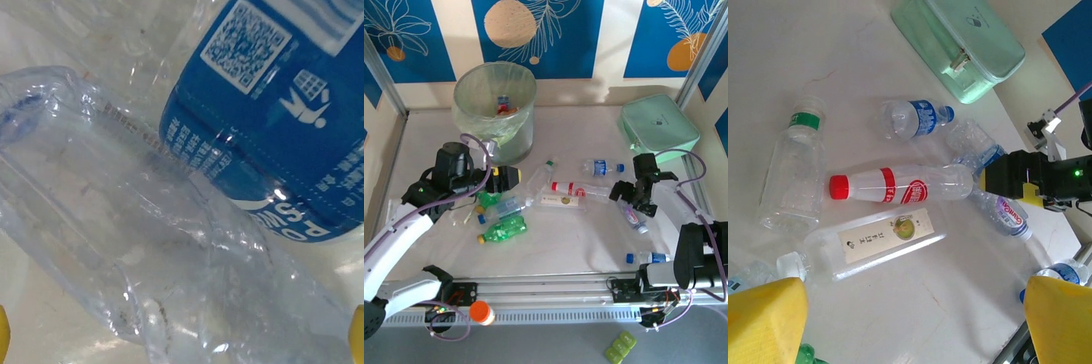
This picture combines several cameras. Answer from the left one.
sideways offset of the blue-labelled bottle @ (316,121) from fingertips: right by 23 mm
